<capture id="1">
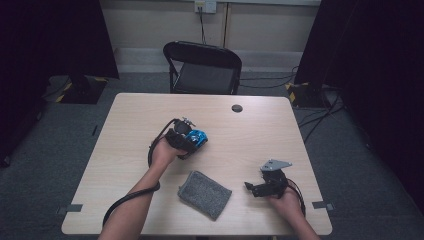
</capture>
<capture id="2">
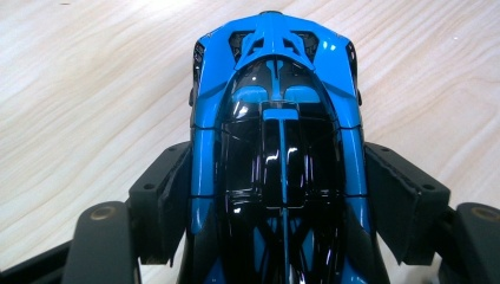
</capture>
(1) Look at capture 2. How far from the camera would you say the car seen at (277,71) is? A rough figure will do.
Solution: Approximately 9 cm
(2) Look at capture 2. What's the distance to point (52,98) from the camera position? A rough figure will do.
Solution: Approximately 16 cm
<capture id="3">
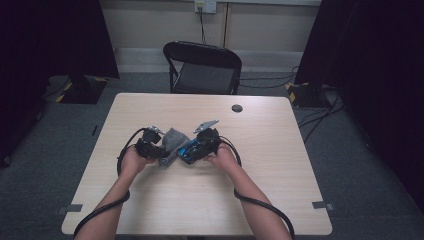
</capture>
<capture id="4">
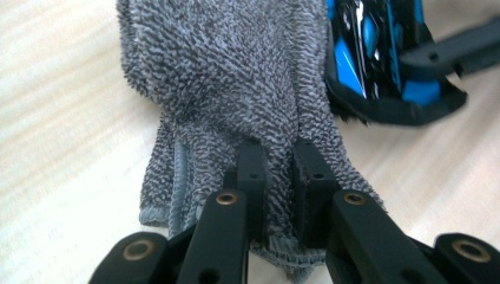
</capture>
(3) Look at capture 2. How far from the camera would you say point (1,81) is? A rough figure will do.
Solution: Approximately 16 cm
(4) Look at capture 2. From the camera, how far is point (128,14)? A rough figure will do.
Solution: Approximately 17 cm
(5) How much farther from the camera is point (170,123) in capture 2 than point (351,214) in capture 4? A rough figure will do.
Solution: 9 cm
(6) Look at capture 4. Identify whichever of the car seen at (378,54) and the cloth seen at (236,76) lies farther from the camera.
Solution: The car
